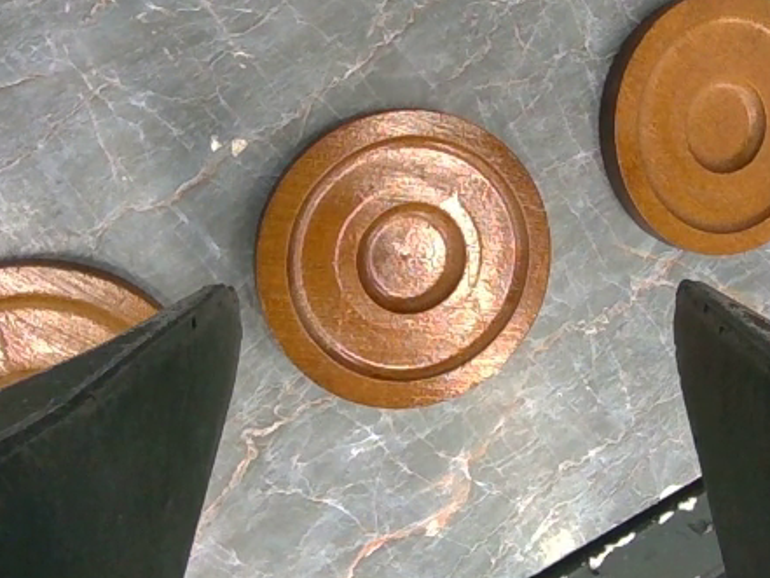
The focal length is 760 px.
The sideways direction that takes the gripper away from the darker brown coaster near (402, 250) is right.
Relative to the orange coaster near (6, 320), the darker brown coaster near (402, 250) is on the right in the image.
